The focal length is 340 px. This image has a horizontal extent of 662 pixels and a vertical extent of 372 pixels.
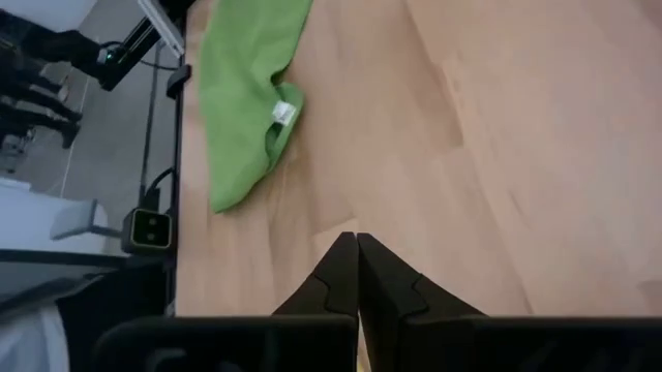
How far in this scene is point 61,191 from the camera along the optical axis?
285.7 cm

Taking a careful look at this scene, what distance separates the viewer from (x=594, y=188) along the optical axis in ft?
0.583

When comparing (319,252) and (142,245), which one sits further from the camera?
(142,245)

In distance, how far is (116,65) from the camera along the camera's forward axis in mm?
669

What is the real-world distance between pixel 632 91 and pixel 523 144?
0.187 ft

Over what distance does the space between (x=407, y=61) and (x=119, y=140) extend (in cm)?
265.4

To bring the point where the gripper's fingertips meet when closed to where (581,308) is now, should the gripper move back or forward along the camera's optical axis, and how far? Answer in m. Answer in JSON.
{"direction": "forward", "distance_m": 0.058}

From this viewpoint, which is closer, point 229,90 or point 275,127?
point 275,127

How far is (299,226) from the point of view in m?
0.291

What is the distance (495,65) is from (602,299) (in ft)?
0.506

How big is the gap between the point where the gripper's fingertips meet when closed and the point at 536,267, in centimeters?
12.9

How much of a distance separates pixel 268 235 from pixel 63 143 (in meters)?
3.854

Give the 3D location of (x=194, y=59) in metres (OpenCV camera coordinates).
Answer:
(-0.204, -0.195, 0.511)

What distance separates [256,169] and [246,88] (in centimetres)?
10.7

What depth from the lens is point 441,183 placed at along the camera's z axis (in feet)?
0.749

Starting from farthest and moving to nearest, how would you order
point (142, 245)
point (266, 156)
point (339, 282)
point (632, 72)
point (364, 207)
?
1. point (142, 245)
2. point (266, 156)
3. point (364, 207)
4. point (632, 72)
5. point (339, 282)

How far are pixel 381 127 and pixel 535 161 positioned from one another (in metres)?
0.113

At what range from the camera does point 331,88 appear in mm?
316

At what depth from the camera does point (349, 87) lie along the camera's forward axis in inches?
11.93

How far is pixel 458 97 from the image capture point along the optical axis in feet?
0.782

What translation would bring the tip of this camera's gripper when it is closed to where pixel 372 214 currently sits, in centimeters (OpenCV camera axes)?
(2.3, 0.2, 14.3)

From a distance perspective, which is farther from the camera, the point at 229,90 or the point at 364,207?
the point at 229,90

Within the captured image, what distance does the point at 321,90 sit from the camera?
0.324 m

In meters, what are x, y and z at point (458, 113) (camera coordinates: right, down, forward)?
(0.091, -0.052, 0.235)

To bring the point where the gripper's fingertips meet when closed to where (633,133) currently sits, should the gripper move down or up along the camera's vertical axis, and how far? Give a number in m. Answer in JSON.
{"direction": "up", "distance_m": 0.046}

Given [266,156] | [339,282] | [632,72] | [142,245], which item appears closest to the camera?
[339,282]

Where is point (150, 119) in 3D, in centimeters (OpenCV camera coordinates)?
(-116.7, -44.5, 219.6)
